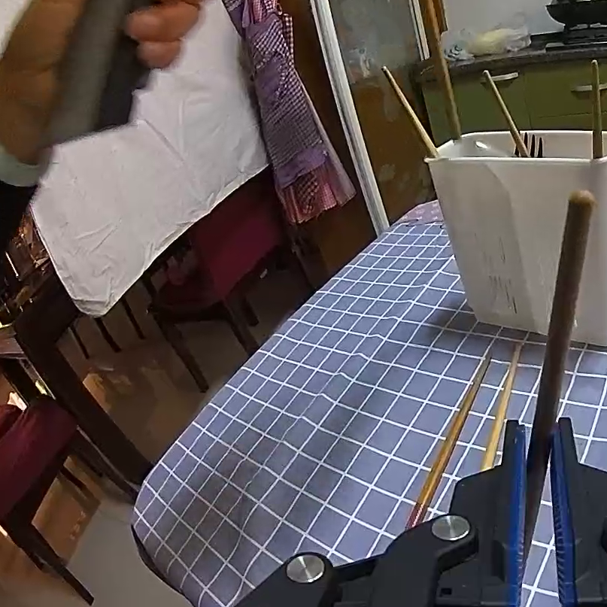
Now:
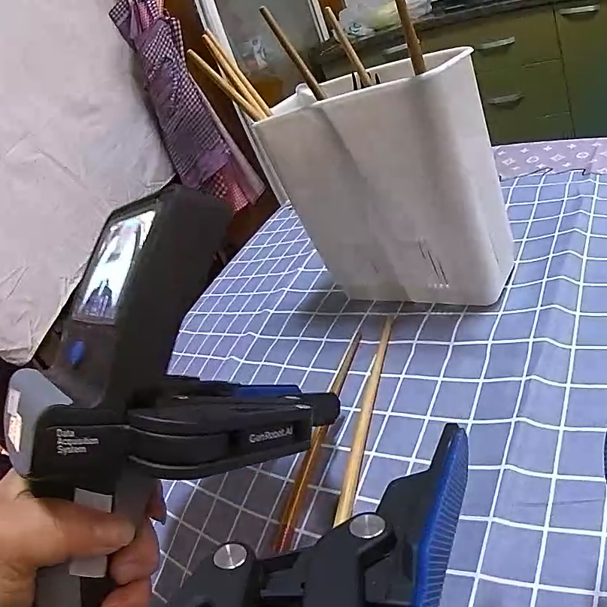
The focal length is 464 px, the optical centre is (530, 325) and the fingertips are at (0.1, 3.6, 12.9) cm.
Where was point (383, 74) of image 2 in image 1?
[544, 142]
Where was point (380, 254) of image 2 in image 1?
[521, 291]
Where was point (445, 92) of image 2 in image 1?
out of view
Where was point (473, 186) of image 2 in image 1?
out of view
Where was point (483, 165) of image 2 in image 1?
out of view
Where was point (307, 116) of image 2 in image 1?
[483, 166]
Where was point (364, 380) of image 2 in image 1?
[496, 393]
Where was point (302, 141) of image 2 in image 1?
[473, 185]
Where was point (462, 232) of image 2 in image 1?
[600, 286]
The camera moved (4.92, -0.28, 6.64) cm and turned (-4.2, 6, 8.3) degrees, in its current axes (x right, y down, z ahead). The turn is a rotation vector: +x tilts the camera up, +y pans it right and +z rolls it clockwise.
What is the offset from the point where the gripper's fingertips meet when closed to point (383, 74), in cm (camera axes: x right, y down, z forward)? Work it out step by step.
Match in image 1: (544, 142)
Lens distortion: too large to triangulate
Estimated depth ≈ 25.6 cm
Right of the camera ≈ -9.5 cm
Down from the camera ≈ -16.2 cm
From the fingertips = (right, down, depth) − fingertips = (-9.5, -16.2, 25.6) − (0.1, 3.6, 12.9) = (-9.6, -19.8, 12.7) cm
Between the fingers? no
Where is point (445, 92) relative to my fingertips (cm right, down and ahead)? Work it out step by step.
Match in image 1: out of view, so can't triangulate
Estimated depth ≈ 20.8 cm
Right of the camera ≈ -4.3 cm
Down from the camera ≈ -11.7 cm
From the fingertips = (right, down, depth) − fingertips = (-4.3, -11.7, 20.8) − (0.1, 3.6, 12.9) = (-4.4, -15.3, 7.9) cm
Between the fingers? no
